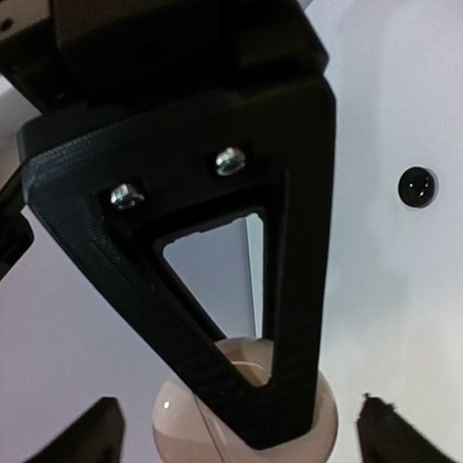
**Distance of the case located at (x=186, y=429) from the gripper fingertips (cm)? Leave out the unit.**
2.3

